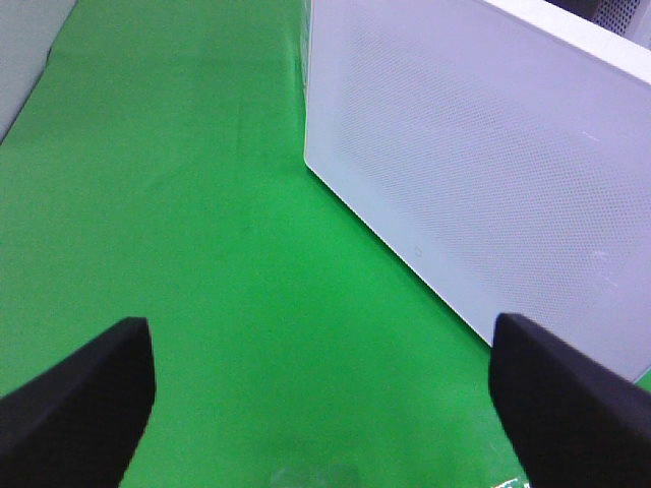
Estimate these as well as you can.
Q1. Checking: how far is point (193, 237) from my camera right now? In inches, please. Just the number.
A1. 18.2

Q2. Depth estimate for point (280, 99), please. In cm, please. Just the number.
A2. 61.4

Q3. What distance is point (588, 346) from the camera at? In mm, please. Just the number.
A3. 312

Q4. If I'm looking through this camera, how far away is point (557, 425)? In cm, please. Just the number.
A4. 9.3

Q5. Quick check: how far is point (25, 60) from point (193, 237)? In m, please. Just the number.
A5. 0.343

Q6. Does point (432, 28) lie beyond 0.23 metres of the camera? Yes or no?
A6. Yes

